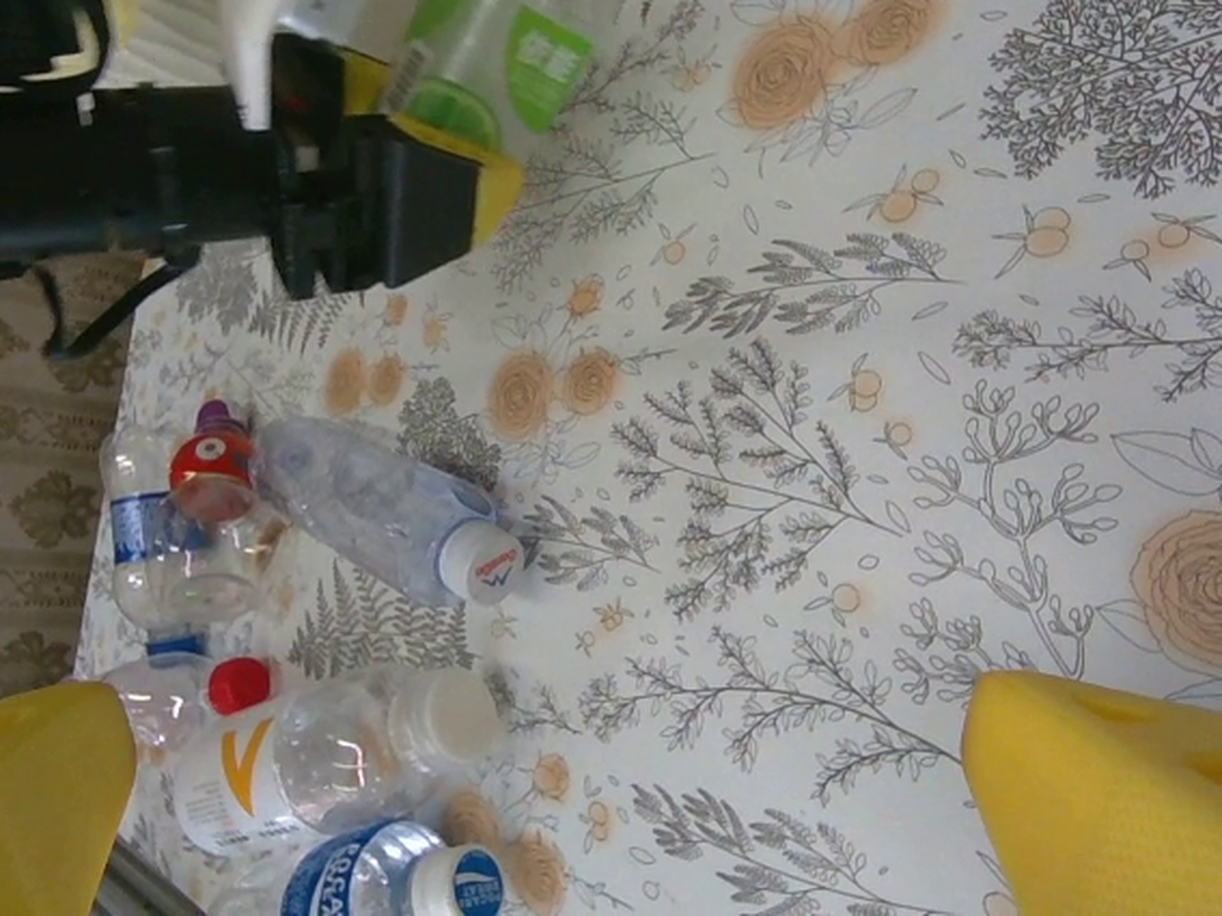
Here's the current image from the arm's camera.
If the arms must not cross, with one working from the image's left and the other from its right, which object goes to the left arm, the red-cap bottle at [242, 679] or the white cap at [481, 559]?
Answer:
the red-cap bottle
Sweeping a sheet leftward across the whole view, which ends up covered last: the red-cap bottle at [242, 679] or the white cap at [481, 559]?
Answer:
the red-cap bottle
